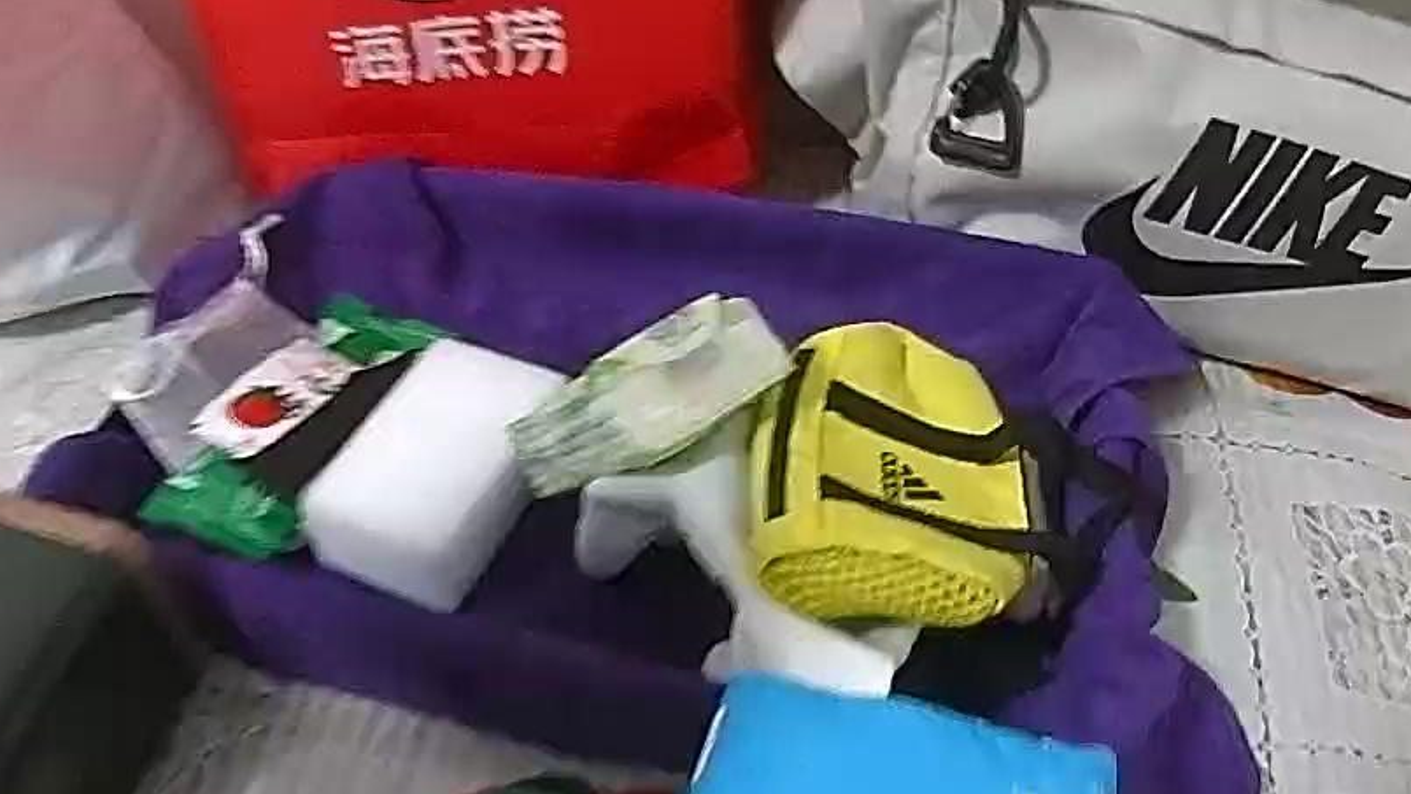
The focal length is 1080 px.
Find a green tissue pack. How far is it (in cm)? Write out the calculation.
Pixel: (656, 395)
Edges: (608, 350), (684, 464)
Apparent size = √((684 - 608)² + (464 - 350)²) = 137 px
Real size ≈ 3.4 cm
Distance from the camera = focal length × real size / apparent size = 1080 × 3.4 / 137 = 26.8 cm
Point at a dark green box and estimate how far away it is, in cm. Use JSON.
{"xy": [7, 719], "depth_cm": 23.0}
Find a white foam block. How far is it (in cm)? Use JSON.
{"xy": [419, 474], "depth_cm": 30.7}
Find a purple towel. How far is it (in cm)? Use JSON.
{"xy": [498, 649], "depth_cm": 26.6}
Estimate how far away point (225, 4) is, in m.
0.370
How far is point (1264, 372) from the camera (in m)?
0.375
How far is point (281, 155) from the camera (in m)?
0.431
